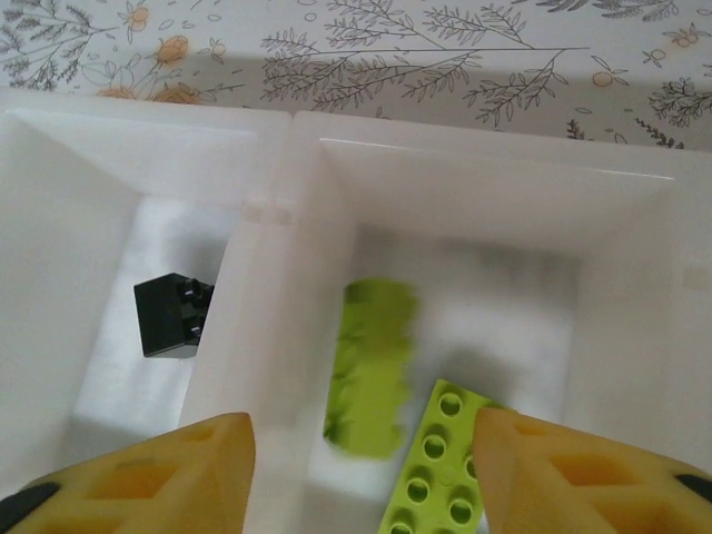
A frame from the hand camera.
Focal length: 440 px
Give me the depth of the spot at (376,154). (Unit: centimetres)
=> 13.4 cm
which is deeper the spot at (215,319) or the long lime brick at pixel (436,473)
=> the long lime brick at pixel (436,473)
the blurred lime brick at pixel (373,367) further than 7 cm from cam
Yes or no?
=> yes
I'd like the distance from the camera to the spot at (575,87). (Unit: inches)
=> 8.2 in
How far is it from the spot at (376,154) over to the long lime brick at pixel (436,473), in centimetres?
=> 11.4 cm
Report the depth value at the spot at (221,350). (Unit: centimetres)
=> 12.4 cm
